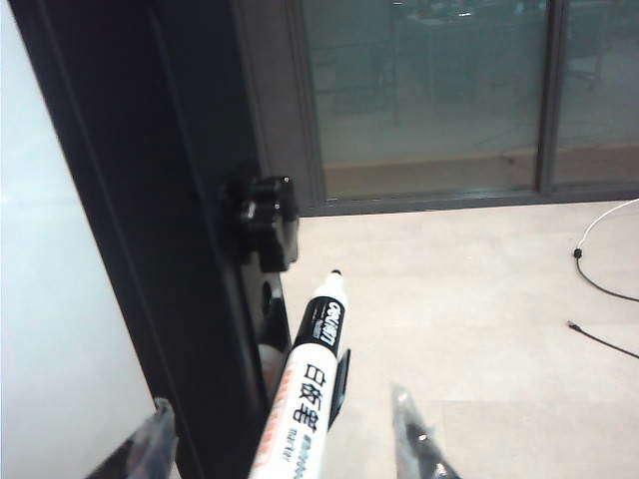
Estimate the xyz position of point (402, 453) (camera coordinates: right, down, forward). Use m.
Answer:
(0.016, 0.044, 0.093)

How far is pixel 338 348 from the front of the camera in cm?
15.2

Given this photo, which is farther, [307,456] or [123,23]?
[307,456]

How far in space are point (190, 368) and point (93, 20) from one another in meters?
0.078

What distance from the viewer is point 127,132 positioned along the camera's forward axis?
0.281ft

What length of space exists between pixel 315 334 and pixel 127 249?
6.7 cm

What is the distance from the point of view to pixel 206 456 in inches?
5.01

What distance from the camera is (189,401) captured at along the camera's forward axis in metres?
0.118

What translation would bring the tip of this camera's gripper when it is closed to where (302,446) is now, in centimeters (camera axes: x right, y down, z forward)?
(0.3, 1.2, 1.2)

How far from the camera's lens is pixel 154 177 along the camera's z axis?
0.293ft

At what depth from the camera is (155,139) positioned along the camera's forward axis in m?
0.086

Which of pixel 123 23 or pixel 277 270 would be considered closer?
pixel 123 23

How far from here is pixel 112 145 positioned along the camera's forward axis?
3.44 inches

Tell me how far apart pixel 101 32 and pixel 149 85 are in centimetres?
1.1

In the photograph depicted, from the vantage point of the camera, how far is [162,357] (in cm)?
11.3

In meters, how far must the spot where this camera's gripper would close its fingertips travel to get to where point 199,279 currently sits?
0.034

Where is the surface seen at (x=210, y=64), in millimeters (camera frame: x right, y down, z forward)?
(-24, -36, 95)

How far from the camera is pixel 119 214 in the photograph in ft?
0.310

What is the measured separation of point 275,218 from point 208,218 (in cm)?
1.6

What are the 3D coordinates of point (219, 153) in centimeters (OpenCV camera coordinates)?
(-2.3, -1.8, 9.8)

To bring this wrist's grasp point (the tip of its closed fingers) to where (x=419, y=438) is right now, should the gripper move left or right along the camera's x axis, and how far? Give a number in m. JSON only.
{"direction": "right", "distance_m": 0.027}
